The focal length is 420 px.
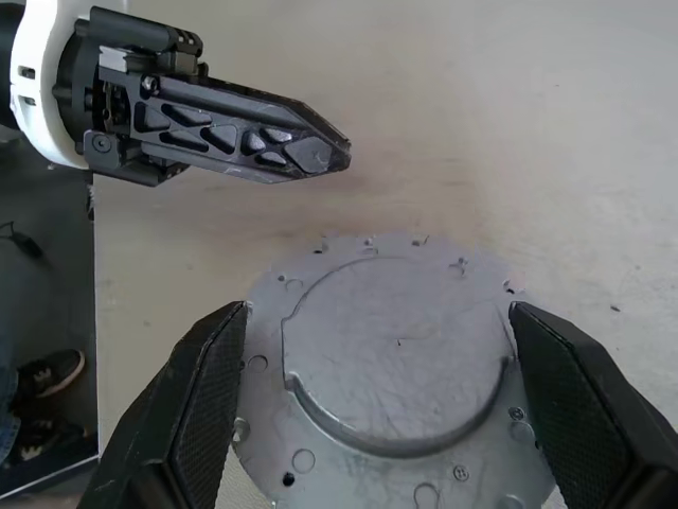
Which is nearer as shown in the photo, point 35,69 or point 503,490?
point 503,490

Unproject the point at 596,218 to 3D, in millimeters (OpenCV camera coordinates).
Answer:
(111, -13, 174)

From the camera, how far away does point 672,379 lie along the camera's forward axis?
0.127 meters

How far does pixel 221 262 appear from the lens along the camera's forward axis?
0.580 ft

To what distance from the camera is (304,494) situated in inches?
3.20

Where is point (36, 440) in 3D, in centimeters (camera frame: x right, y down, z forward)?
(-56.3, 36.0, 77.8)

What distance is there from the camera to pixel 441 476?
3.18 inches

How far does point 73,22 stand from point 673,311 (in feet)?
0.767

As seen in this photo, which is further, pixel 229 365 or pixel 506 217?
pixel 506 217

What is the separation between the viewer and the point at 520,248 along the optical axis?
16.8cm

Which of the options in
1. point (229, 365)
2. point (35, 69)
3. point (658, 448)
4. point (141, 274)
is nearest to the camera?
point (658, 448)

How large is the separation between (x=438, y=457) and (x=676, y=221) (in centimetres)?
15.5

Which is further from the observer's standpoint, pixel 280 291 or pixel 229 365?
pixel 280 291

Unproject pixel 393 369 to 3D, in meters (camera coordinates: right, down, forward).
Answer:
(0.013, 0.026, 0.091)

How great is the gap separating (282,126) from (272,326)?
0.075m

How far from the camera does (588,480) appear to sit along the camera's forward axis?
0.069 metres

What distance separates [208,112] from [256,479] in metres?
0.113

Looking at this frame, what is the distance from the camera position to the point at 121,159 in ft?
0.469

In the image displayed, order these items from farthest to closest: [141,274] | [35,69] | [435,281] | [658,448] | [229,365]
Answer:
[141,274] > [35,69] > [435,281] > [229,365] > [658,448]

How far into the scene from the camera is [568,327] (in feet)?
0.284

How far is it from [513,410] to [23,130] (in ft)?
0.595

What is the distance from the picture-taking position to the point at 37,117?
0.146m
